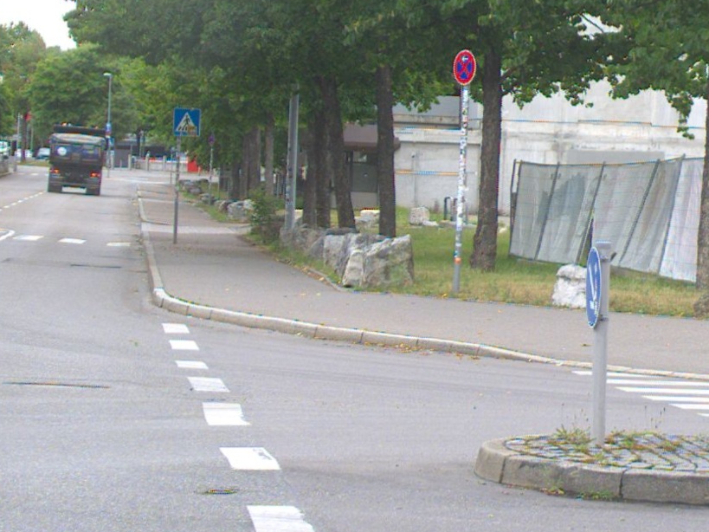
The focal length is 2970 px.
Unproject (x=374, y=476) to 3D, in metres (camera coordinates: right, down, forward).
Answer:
(0.10, 1.07, 15.27)

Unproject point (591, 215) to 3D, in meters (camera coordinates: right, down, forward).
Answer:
(4.23, -0.90, 52.77)

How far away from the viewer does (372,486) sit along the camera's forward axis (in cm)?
1482

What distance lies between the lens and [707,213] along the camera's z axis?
1704 inches

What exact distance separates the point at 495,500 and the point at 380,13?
117 ft

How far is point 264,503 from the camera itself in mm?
14111

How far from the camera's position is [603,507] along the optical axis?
14.2 metres

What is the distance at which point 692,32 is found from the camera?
3821 centimetres

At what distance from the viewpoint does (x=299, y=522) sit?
43.4 feet

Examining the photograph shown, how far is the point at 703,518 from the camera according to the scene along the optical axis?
13.9 meters

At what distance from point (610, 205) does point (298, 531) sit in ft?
127

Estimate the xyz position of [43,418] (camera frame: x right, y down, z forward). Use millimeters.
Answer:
(-1926, 937, 18583)

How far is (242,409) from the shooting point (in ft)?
63.5

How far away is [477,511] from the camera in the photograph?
1379 cm
